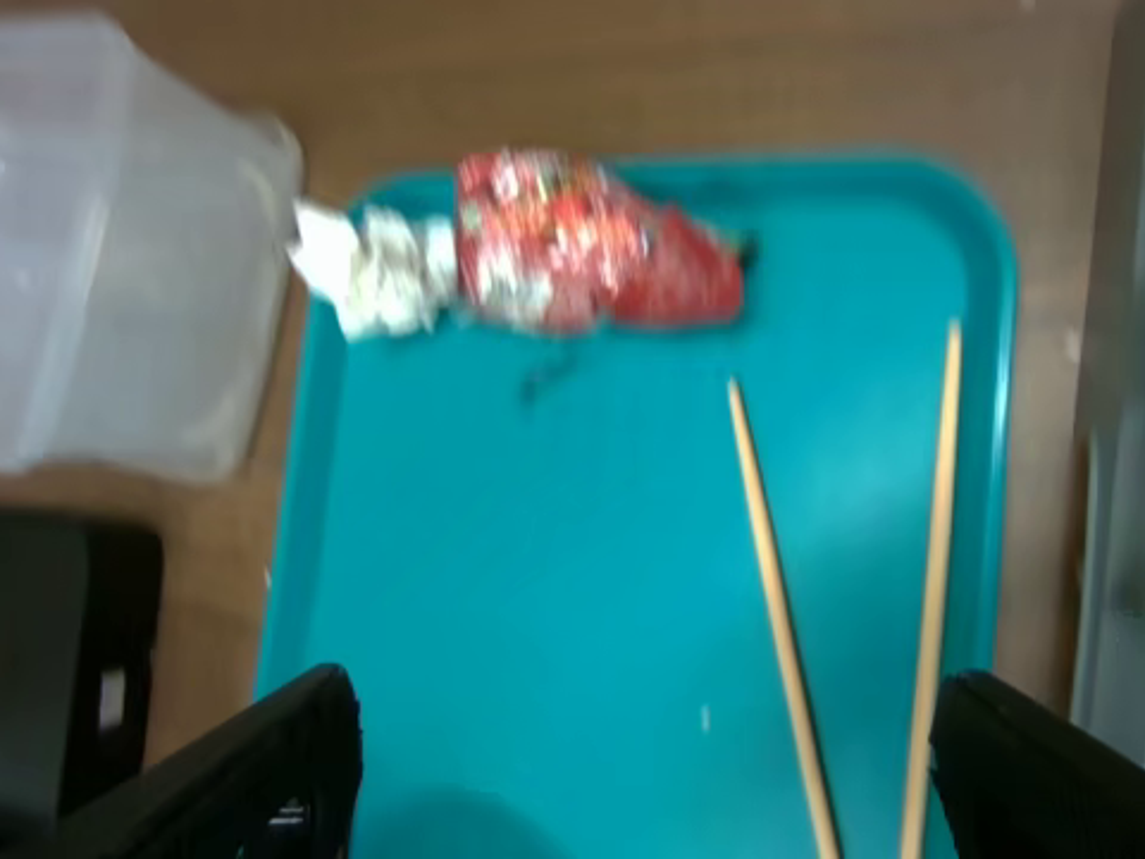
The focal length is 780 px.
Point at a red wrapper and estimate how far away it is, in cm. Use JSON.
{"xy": [583, 254], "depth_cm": 30.2}
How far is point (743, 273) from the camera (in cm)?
30.1
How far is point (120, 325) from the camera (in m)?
0.314
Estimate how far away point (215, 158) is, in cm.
34.7
